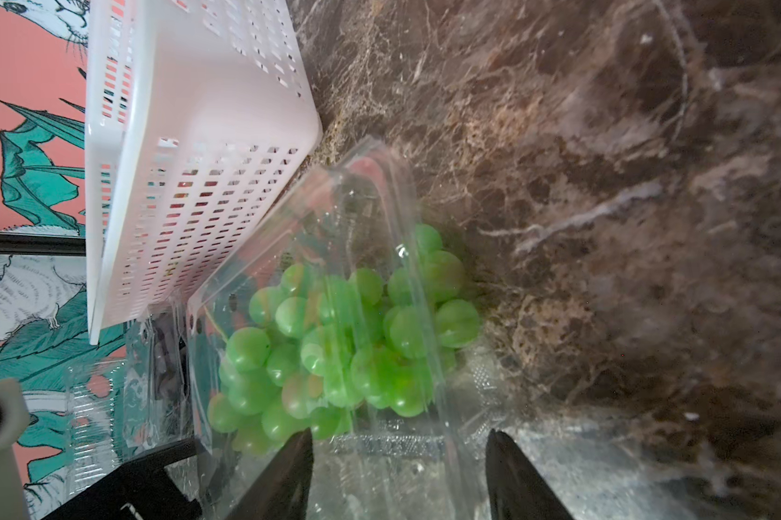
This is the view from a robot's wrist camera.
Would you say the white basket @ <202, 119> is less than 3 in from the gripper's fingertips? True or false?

False

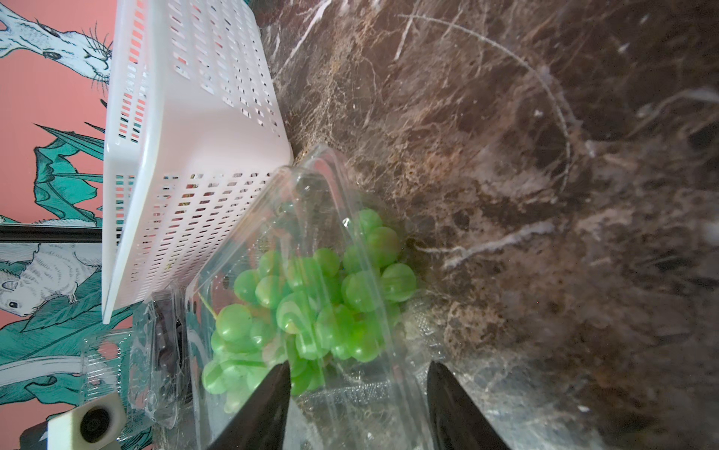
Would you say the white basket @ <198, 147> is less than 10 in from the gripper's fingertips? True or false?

True

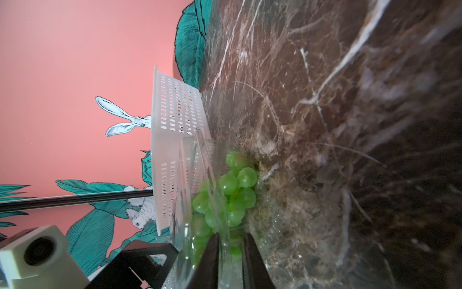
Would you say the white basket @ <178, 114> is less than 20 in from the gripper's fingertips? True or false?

True

